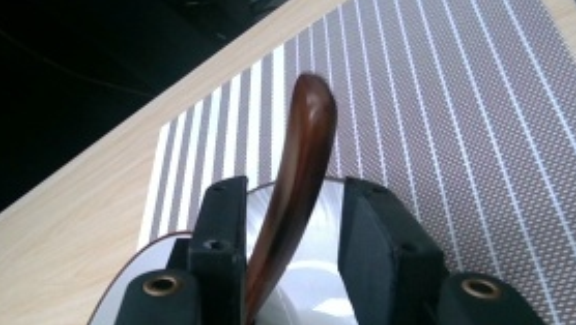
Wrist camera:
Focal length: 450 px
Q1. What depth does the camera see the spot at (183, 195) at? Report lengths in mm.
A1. 341 millimeters.

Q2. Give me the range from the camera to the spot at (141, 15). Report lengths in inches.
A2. 59.2 inches.

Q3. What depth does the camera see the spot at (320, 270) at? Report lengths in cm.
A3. 21.6 centimeters.

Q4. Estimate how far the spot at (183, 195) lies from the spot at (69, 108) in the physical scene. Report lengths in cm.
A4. 140.9 centimeters.

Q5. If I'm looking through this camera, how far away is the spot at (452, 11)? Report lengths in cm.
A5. 25.5 centimeters.

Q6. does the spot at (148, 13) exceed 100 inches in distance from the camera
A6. No.

